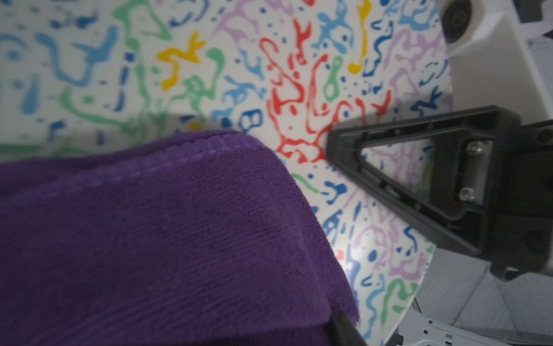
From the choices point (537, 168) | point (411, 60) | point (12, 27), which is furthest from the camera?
point (411, 60)

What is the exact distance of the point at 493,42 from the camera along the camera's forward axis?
4.73 inches

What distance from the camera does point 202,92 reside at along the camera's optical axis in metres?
0.086

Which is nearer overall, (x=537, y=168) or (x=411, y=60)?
(x=537, y=168)

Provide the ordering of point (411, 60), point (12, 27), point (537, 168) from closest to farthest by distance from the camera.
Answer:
1. point (12, 27)
2. point (537, 168)
3. point (411, 60)

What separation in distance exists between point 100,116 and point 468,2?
0.171m

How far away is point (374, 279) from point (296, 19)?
4.64 inches

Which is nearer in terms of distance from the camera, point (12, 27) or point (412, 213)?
point (12, 27)

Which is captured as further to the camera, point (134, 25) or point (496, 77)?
point (496, 77)

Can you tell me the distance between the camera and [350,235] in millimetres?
113

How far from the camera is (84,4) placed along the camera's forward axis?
0.072m

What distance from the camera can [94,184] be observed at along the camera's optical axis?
5.7 cm

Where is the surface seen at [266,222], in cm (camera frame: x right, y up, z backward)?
(-0.3, -1.4, -6.8)

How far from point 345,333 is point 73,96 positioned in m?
0.105

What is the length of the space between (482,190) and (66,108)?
157 millimetres

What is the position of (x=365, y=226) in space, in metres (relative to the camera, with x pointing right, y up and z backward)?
(0.044, -0.025, -0.115)

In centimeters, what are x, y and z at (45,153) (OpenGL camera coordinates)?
(-6.6, 0.5, -6.8)

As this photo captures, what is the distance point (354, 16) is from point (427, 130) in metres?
0.058

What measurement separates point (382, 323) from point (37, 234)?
13.7 cm

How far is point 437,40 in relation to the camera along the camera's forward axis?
0.389 feet

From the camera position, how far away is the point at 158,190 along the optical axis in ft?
0.202

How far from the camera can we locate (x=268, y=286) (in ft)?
0.203

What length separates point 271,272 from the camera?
6.3cm
